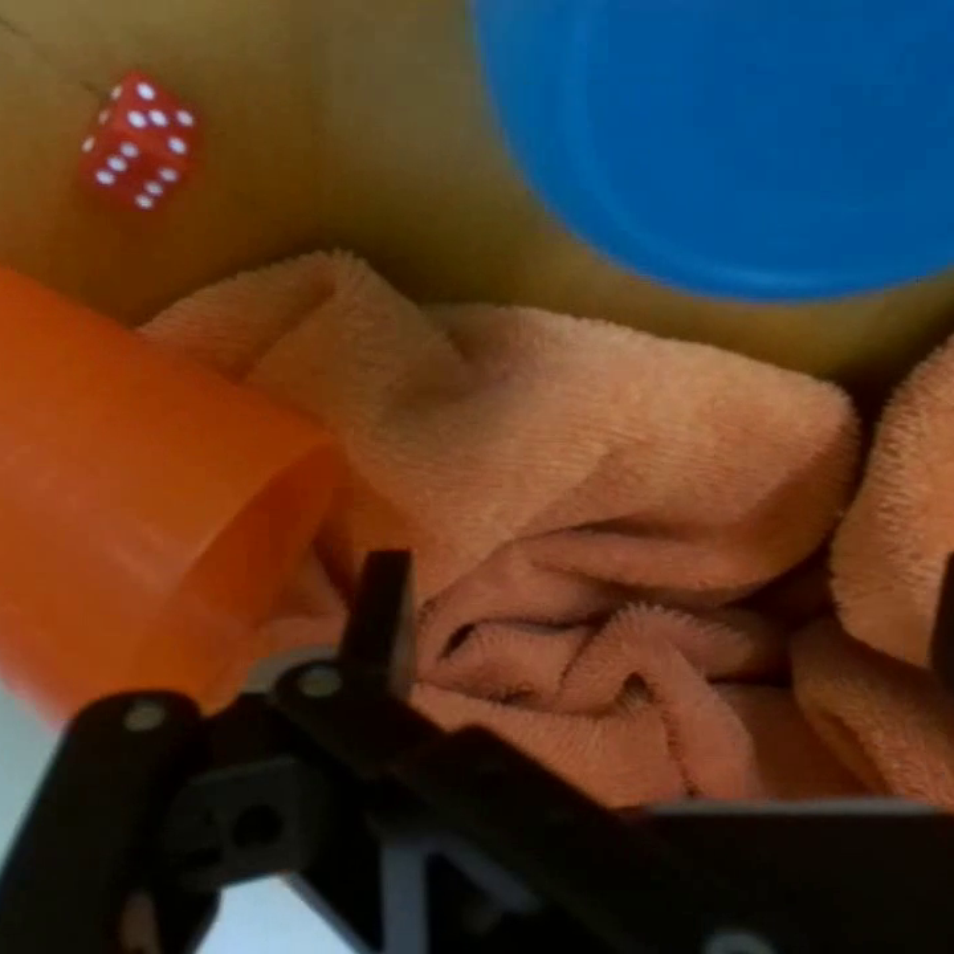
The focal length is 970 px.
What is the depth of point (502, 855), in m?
0.081
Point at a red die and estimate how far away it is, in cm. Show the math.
Pixel: (138, 139)
Opposite edges: (100, 195), (177, 98)
Span in the image = √((177 - 100)² + (195 - 98)²) = 124 px
True span ≈ 2.1 cm
Distance = focal length · true span / span in the image = 970 · 2.1 / 124 = 16.4 cm
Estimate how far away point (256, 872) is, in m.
0.117
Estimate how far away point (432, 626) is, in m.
0.240
